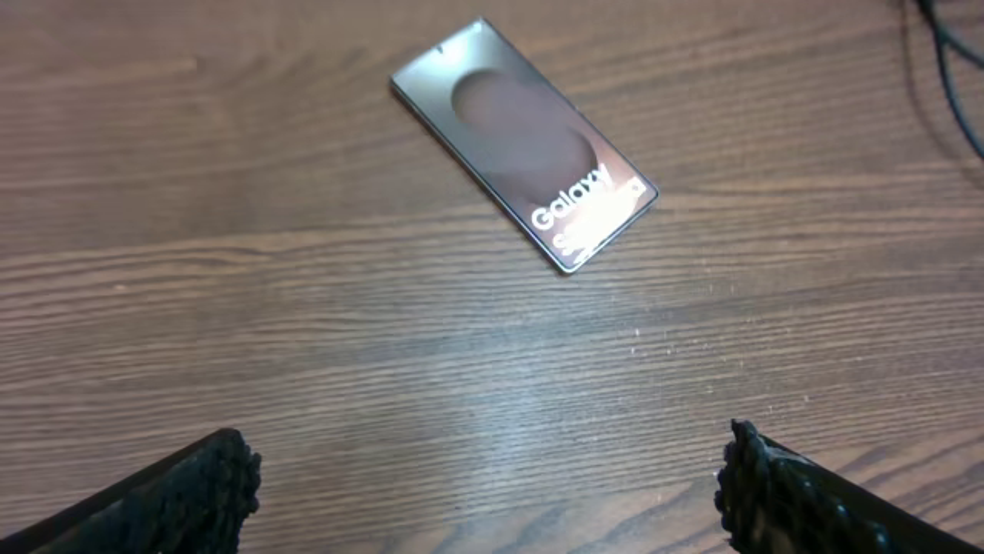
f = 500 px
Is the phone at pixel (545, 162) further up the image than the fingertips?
yes
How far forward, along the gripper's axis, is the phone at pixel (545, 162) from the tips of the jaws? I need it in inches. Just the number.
8.8
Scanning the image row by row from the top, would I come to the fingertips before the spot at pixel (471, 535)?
yes
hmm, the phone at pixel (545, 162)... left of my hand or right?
right
